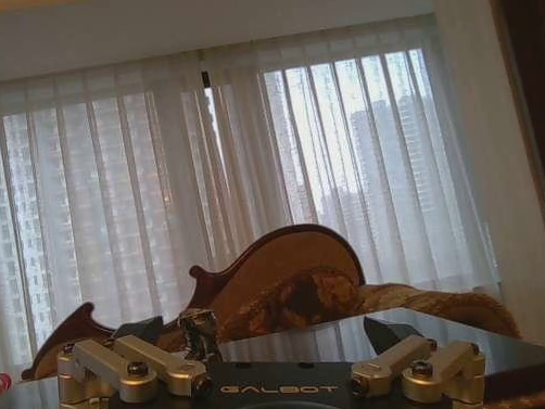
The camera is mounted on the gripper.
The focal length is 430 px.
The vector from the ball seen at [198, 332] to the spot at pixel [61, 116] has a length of 2.53 metres.
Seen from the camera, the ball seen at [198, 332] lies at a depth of 0.59 metres.
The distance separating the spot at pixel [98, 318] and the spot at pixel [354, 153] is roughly 1.96 metres.
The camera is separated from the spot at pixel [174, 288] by 2.60 metres.
